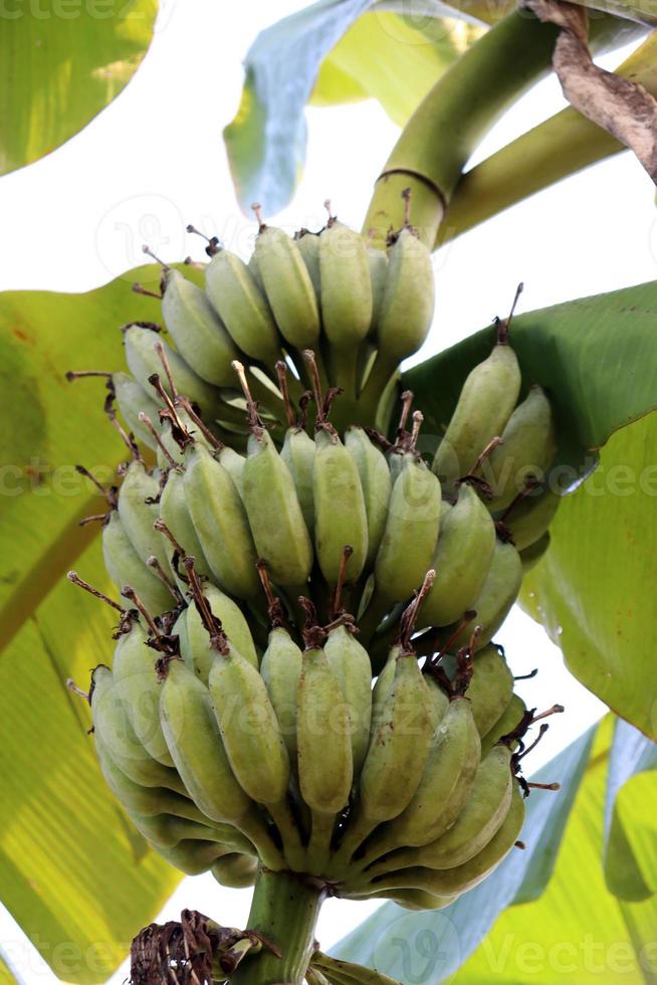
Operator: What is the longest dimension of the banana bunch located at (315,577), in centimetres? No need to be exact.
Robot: 39cm
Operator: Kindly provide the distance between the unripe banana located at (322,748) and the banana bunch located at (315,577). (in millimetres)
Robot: 151mm
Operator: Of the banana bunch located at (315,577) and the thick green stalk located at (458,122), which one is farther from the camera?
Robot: The thick green stalk
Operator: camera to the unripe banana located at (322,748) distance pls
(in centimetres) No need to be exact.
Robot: 89cm
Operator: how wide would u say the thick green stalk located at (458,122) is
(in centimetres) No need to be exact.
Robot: 5cm
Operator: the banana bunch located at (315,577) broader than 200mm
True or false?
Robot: True
